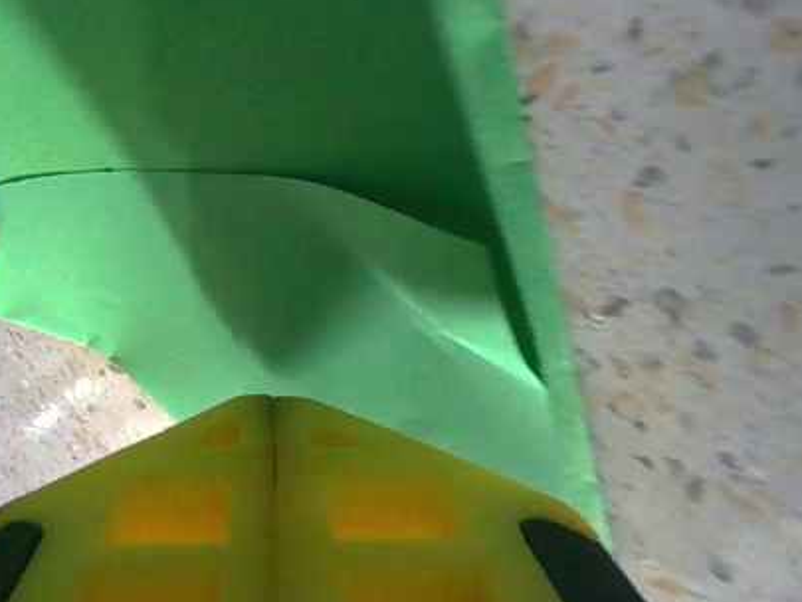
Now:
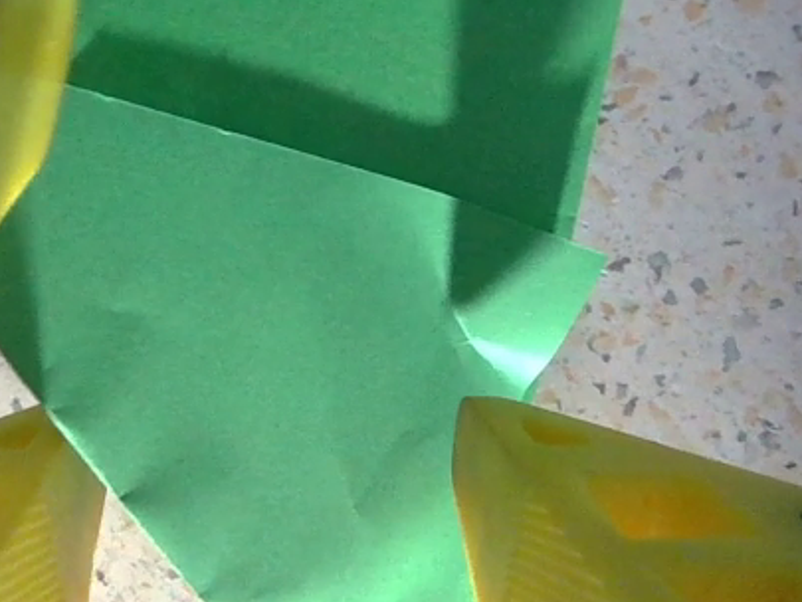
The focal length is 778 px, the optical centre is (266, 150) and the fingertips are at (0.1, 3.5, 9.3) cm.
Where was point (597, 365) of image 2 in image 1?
[631, 433]
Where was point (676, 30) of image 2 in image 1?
out of view
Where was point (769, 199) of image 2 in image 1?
out of view
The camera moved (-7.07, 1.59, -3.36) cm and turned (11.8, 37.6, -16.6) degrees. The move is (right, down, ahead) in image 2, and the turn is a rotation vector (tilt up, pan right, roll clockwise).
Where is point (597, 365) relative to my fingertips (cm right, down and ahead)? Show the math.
Same point in image 1: (631, 433)
Lens distortion: small
With the camera's turn undone = (631, 433) rotated by (-11.8, -37.6, 16.6) degrees = (-19, 640)
Shift in x = -19 - 597 = -616 px
Pixels from centre = -19 - 266 = -285 px
Depth = (focal length × move right - pixels from centre × move ahead) / shift = (778 × (-7.07) - (-285) × (-3.36)) / (-616) = (-5500.46 - 957.6) / (-616) = -6458.06 / (-616) = 10.5 cm
Right of the camera = (x - centre x) × depth / focal length = (597 - 266) × 10.5 / 778 = 4.5 cm
Down from the camera = (y - centre y) × depth / focal length = (365 - 150) × 10.5 / 778 = 2.9 cm
Offset = (right, down, depth) - fingertips = (4.5, 2.9, 10.5) - (0.1, 3.5, 9.3) = (4.4, -0.6, 1.2) cm
If I closed now, would that point be between the fingertips? maybe
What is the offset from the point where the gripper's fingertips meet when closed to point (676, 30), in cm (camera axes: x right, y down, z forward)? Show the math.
Same point in image 1: out of view, so can't triangulate
Estimated depth ≈ 10.1 cm
Right of the camera = (x - centre x) × depth / focal length = (676 - 266) × 10.1 / 778 = 5.3 cm
Down from the camera = (y - centre y) × depth / focal length = (30 - 150) × 10.1 / 778 = -1.6 cm
Offset = (right, down, depth) - fingertips = (5.3, -1.6, 10.1) - (0.1, 3.5, 9.3) = (5.2, -5.1, 0.8) cm
If I closed now, would that point be between the fingertips? no
